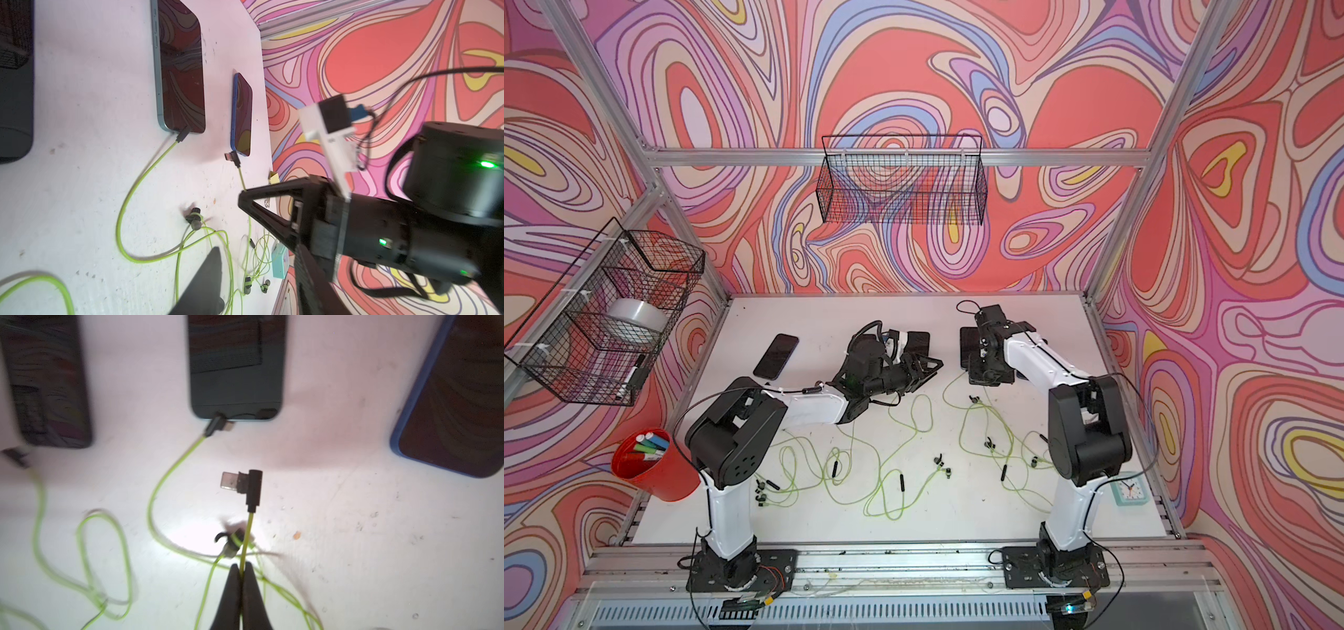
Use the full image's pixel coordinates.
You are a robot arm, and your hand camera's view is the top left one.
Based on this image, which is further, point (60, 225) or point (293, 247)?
point (293, 247)

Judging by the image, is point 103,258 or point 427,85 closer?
point 103,258

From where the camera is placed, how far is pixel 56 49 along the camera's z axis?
0.125 metres

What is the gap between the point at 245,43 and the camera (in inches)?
16.98

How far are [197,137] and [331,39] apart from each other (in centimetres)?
50.8

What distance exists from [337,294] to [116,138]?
17.6cm

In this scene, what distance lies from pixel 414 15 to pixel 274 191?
0.593m

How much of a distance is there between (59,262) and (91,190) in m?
0.042

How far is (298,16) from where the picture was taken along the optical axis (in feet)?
1.765

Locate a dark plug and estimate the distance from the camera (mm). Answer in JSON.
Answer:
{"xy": [184, 134], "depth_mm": 212}

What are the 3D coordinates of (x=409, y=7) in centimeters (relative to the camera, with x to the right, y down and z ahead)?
(40.2, -36.1, 46.0)

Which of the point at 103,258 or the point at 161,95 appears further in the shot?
the point at 161,95

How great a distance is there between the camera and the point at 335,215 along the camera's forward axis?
164mm

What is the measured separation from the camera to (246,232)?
0.373 m

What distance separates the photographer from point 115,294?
0.152m

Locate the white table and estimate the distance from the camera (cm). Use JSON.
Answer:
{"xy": [81, 160], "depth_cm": 13.5}

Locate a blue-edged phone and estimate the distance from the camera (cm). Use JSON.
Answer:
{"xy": [243, 115], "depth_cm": 37.7}

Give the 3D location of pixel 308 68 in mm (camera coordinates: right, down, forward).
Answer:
(172, -255, 563)

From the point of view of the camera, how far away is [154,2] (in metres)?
0.193

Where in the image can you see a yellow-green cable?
(134, 188)

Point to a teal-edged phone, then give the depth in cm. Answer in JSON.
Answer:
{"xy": [180, 60], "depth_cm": 21.9}

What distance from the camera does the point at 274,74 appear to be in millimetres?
604
